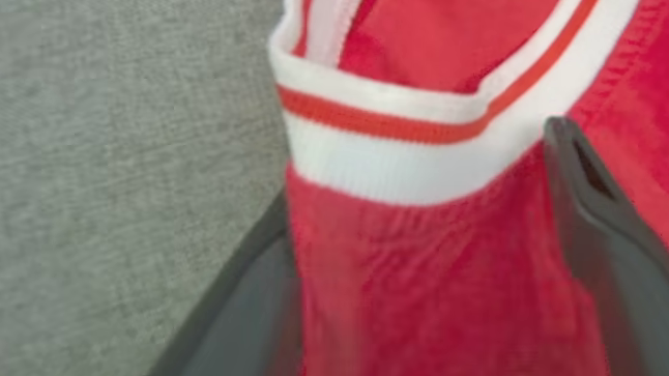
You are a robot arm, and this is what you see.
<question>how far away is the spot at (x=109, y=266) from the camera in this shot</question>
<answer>11 centimetres</answer>
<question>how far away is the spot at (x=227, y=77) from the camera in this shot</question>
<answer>11 centimetres</answer>
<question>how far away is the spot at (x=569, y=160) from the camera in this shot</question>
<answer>8 centimetres</answer>
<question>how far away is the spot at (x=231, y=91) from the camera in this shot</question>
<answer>11 centimetres</answer>
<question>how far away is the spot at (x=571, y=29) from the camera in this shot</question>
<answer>10 centimetres</answer>
